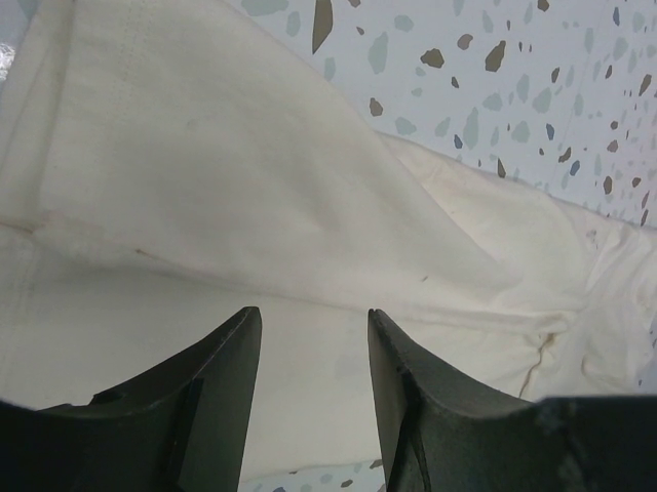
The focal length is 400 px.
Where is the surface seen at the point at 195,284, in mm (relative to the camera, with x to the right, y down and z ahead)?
(-69, 17, 197)

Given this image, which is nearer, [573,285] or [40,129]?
[40,129]

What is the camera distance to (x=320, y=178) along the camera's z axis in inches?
8.64

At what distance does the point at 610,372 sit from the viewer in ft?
1.720

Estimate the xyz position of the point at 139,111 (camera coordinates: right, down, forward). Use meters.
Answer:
(-0.082, -0.058, 0.166)

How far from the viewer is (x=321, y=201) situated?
223 mm

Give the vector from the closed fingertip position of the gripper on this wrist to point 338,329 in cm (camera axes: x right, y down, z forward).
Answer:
(1.0, 2.6, 10.4)

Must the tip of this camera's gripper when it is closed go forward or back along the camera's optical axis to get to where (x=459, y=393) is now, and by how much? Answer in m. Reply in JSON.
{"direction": "back", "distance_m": 0.075}

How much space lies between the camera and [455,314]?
0.313 m

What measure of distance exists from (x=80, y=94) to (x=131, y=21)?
36mm

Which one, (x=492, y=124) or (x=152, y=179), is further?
(x=492, y=124)

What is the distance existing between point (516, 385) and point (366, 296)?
23.6 cm

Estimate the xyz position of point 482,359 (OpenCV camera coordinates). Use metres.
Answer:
(0.130, 0.097, 0.350)

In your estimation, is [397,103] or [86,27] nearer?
[86,27]

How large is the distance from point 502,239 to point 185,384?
29.2 cm

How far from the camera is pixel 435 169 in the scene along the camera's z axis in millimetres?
263

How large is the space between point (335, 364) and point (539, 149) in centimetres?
23.5

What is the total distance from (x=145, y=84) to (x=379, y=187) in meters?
0.131

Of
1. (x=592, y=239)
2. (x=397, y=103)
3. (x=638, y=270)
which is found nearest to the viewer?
(x=397, y=103)

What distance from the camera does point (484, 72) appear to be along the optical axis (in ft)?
0.874

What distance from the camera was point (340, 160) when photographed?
222mm

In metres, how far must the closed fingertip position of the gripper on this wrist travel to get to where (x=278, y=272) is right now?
0.076

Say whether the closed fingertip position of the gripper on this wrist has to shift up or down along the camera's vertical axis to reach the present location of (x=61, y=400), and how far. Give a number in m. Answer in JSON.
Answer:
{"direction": "down", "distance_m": 0.043}

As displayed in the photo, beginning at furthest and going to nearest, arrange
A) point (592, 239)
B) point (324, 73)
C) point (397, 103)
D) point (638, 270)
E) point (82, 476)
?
point (638, 270) > point (592, 239) > point (397, 103) > point (324, 73) > point (82, 476)

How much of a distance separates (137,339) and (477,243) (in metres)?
0.239

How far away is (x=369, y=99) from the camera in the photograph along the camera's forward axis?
225 millimetres

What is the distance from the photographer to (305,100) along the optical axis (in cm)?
20.3
